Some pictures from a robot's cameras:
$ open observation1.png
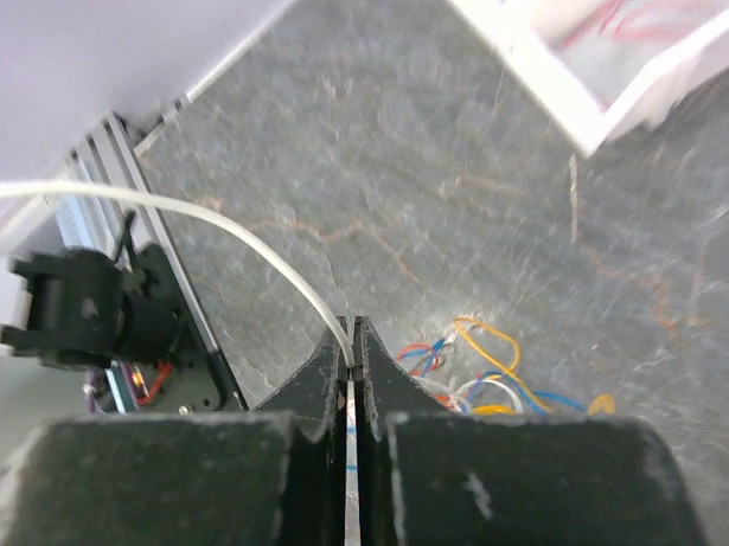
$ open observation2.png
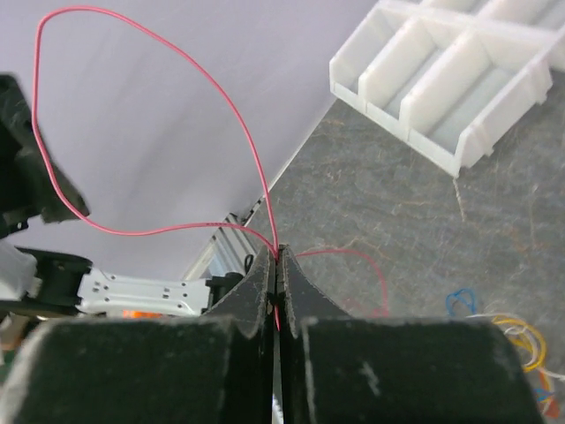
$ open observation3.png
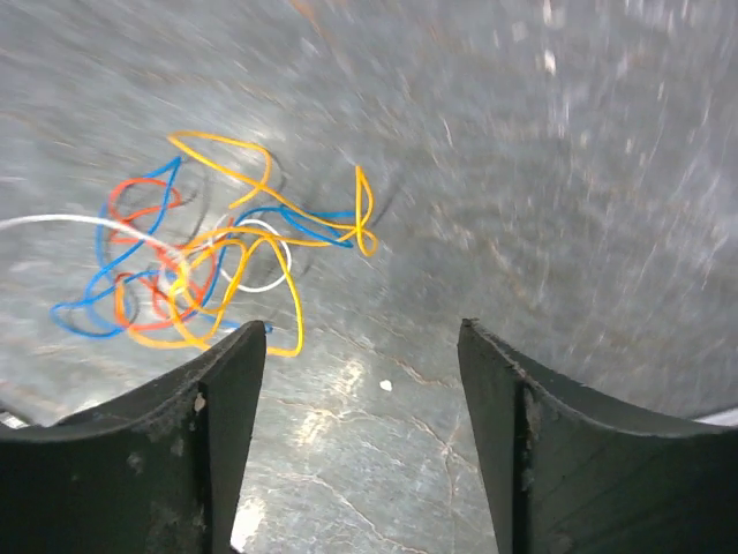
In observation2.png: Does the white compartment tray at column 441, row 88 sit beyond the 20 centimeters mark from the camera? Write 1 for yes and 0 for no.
1
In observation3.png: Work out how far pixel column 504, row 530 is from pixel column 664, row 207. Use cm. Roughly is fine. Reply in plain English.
Looks like 23 centimeters.
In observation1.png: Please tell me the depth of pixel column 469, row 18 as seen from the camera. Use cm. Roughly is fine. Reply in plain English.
Close to 38 centimeters.
